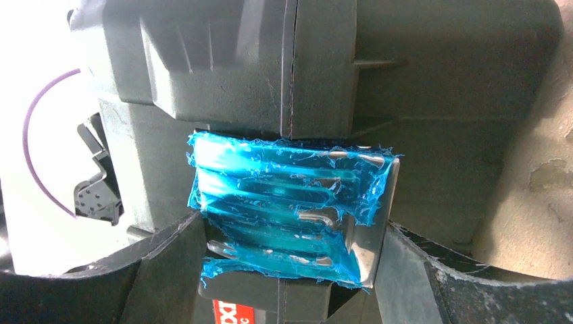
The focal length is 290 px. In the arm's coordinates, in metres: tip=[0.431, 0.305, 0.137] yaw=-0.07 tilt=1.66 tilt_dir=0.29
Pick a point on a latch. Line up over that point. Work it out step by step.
Latch: at (291, 217)
Spot straight below the gripper: (517, 239)
Offset right in the picture ≈ -0.008 m
Offset up in the picture ≈ -0.039 m (measured in the arm's xy plane; from this camera angle, the point appears above the landing spot)
Picture right, in the arm's axes = (cos(yaw), sin(yaw)) = (cos(-0.07), sin(-0.07)) = (0.998, -0.070)
Picture up, in the arm's axes = (-sin(yaw), cos(yaw)) = (0.070, 0.998)
Move = offset right * picture right + offset up * picture up = -0.008 * (0.998, -0.070) + (-0.039) * (0.070, 0.998) = (-0.011, -0.038) m
Goal = tip + move = (0.431, 0.305) + (-0.011, -0.038) = (0.420, 0.267) m
Distance to move = sqrt((-0.011)^2 + (-0.038)^2) = 0.040 m
Lined up already (within 0.02 m)? 0.040 >= 0.02, so no
